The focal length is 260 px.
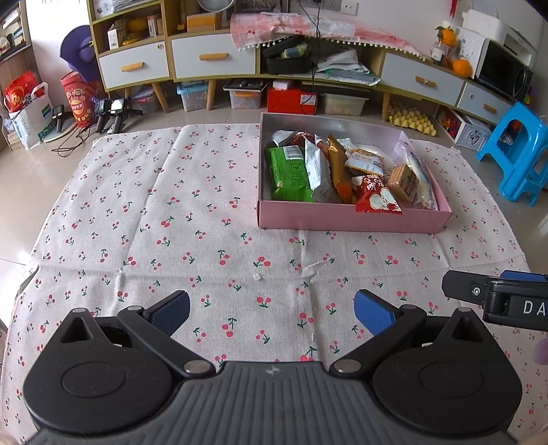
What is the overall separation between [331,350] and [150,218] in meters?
0.25

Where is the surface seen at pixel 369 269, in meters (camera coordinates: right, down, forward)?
(0.107, 0.041, 0.263)

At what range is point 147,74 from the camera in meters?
0.89

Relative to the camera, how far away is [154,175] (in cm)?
33.8

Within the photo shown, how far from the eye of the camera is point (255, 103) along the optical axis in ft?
3.52

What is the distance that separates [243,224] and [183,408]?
0.818ft

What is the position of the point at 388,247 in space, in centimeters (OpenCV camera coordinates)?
(13.9, 1.7, 28.2)

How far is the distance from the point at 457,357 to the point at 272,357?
6.86 inches

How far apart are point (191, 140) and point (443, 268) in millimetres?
418

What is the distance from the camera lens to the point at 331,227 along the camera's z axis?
28.2 cm

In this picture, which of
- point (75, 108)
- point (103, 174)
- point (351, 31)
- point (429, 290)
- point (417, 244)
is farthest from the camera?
point (75, 108)

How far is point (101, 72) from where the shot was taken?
0.82 meters

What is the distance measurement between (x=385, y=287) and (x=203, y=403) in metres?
0.25

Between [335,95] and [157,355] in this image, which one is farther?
[335,95]

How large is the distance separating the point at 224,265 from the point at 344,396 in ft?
0.71

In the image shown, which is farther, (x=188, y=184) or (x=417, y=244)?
(x=188, y=184)

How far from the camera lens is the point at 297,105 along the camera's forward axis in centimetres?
104.2

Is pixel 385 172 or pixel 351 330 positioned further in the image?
pixel 385 172

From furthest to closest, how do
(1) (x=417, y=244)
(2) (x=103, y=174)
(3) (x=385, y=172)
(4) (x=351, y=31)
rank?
(4) (x=351, y=31)
(2) (x=103, y=174)
(3) (x=385, y=172)
(1) (x=417, y=244)

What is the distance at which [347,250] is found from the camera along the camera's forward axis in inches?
10.92

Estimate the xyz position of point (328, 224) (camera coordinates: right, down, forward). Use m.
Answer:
(0.063, -0.009, 0.279)

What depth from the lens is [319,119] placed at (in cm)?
36.9

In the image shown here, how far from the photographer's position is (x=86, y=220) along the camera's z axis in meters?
0.28
